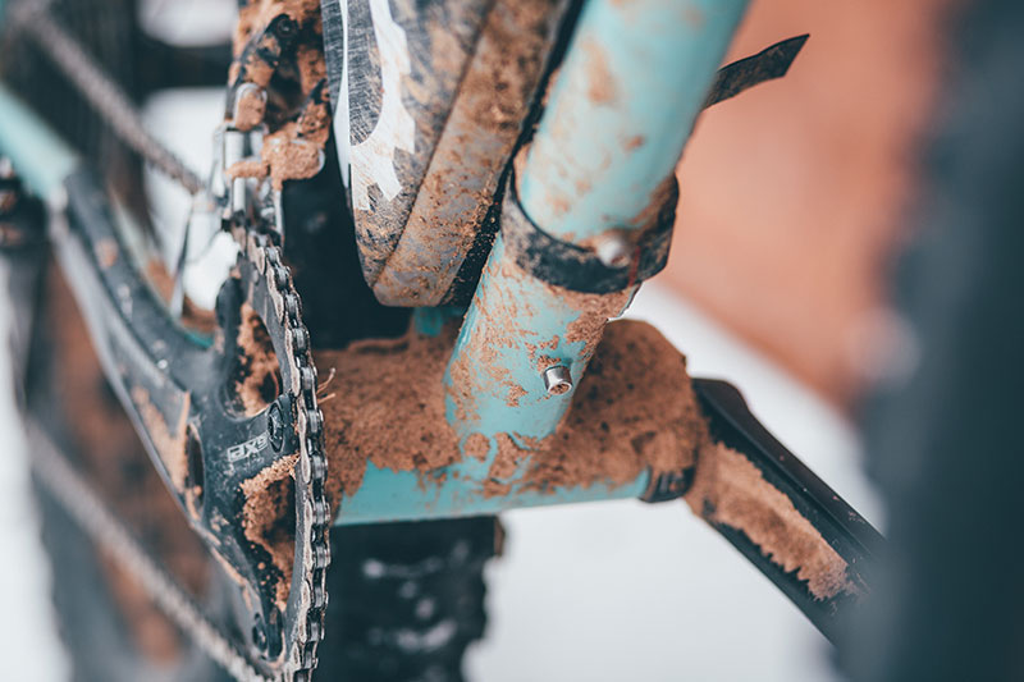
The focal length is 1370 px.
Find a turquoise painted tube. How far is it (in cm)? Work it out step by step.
Pixel: (460, 495)
Opposite edges: (342, 503), (647, 488)
Apparent size = √((647 - 342)² + (503 - 488)²) = 305 px
Real size ≈ 9.5 cm
Depth = focal length × real size / apparent size = 1370 × 9.5 / 305 = 42.7 cm
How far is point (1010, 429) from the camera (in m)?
0.266
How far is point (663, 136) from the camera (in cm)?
32.4
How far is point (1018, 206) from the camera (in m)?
0.266
